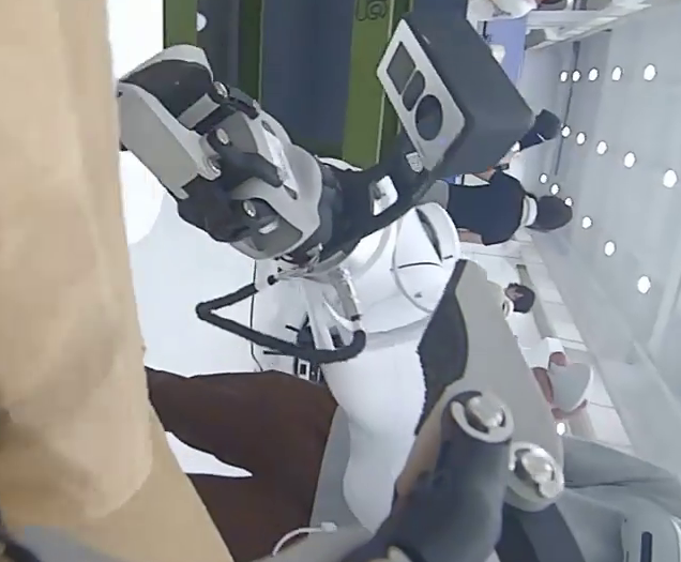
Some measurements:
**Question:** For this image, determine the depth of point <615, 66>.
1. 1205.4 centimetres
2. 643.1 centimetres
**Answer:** 2. 643.1 centimetres

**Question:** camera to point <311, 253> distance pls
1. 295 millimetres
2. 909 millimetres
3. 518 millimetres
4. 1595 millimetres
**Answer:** 1. 295 millimetres

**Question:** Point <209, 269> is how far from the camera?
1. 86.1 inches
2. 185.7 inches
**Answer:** 1. 86.1 inches

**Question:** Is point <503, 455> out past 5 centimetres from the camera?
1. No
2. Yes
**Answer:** 2. Yes

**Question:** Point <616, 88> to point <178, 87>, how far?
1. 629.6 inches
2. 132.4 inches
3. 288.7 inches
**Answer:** 3. 288.7 inches

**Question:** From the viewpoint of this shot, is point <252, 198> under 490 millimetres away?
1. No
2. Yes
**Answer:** 2. Yes

